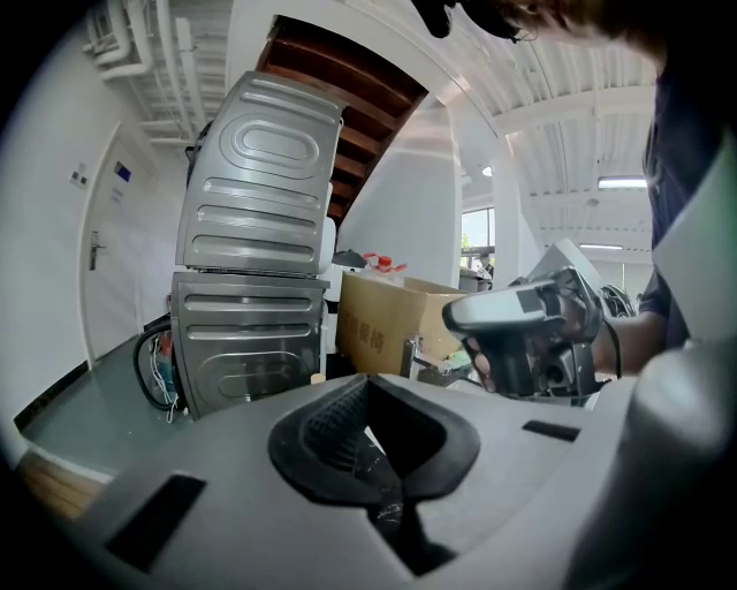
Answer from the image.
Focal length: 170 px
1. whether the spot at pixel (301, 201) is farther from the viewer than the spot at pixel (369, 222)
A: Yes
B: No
B
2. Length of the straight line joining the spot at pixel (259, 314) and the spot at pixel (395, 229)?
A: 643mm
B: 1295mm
B
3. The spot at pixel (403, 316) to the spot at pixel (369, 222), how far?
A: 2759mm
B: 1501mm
B
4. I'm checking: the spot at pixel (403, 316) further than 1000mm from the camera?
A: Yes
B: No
B
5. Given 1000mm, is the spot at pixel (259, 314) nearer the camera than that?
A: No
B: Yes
B
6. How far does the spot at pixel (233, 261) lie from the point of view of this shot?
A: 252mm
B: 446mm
B
